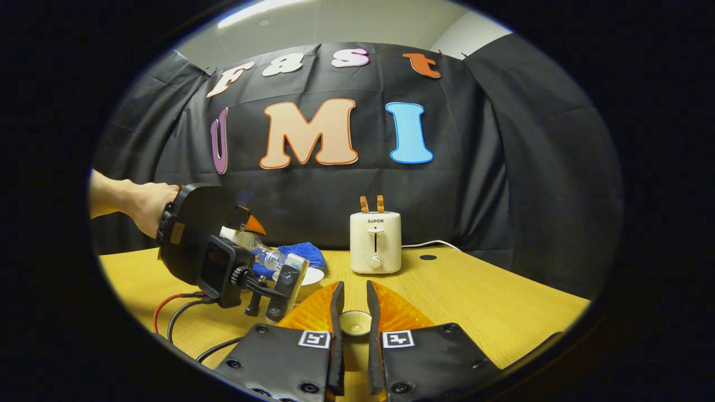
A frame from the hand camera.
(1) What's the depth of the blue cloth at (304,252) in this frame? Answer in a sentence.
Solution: The distance between the lens and the blue cloth at (304,252) is 47.4 centimetres.
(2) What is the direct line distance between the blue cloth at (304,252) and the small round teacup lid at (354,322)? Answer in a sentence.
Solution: The estimated distance from the small round teacup lid at (354,322) to the blue cloth at (304,252) is 41.4 centimetres.
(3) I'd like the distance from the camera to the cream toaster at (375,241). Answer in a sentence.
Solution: In this image, the depth of the cream toaster at (375,241) is roughly 39.9 centimetres.
